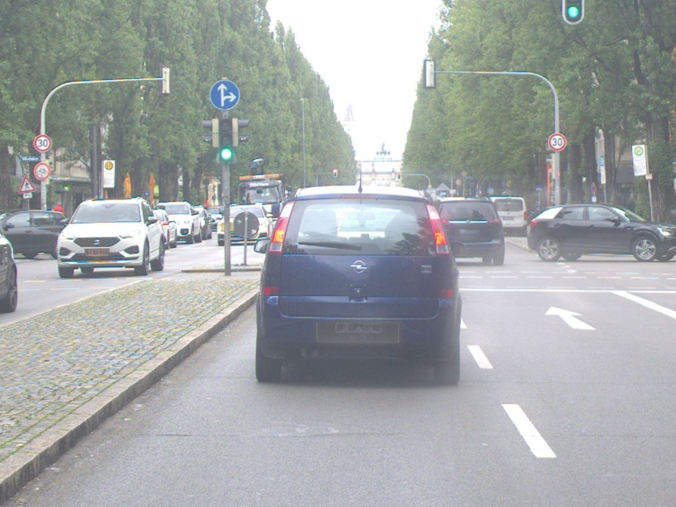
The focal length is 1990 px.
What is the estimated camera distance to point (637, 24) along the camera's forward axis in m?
73.9

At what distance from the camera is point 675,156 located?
73342 millimetres

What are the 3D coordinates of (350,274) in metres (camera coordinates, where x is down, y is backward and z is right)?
(0.16, -15.33, 0.10)

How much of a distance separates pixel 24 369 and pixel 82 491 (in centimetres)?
589

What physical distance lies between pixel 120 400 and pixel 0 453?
2.92 metres

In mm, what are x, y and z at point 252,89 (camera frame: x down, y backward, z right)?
(-3240, -39498, -1701)

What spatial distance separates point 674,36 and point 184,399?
199 feet

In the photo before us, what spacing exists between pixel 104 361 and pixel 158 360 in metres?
0.46

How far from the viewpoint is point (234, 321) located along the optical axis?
22.2m

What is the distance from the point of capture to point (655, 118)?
76106mm

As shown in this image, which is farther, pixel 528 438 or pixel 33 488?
pixel 528 438

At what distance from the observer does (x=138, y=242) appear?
4165 centimetres

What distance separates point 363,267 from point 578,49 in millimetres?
63705

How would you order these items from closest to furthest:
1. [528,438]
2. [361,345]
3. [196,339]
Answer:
[528,438] < [361,345] < [196,339]

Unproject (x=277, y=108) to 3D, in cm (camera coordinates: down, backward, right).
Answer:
(-287, -3955, -120)

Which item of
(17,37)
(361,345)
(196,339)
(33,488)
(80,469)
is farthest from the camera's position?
(17,37)

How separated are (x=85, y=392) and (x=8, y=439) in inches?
113

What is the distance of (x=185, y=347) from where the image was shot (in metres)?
18.3

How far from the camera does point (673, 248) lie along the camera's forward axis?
50637 mm

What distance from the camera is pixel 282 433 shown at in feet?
41.8

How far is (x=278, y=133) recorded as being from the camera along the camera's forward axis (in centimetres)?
3966

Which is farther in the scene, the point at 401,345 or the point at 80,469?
the point at 401,345

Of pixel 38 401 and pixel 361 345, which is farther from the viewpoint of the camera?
pixel 361 345
